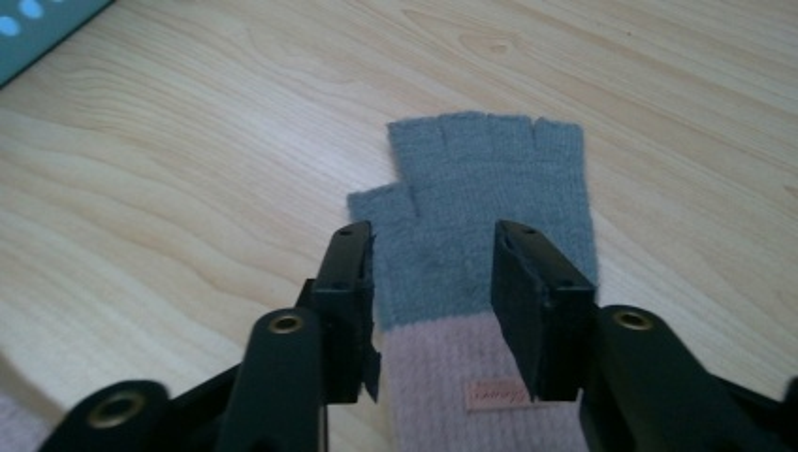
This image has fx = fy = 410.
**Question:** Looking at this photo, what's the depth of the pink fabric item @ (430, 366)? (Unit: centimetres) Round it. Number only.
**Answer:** 15

